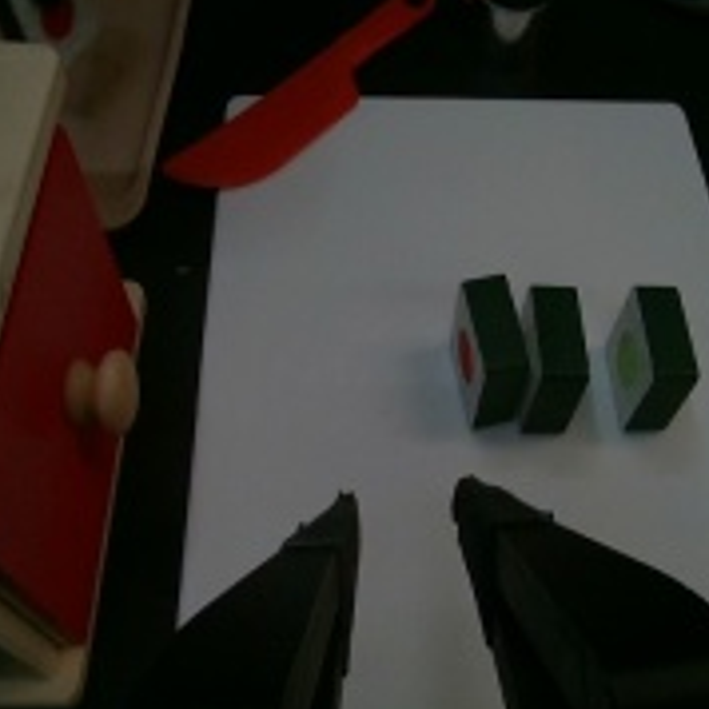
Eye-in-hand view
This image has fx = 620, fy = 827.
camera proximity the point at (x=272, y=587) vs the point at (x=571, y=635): The point at (x=571, y=635).
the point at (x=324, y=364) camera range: 0.296 m.
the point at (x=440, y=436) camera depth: 0.279 m.
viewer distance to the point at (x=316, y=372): 0.294 m.
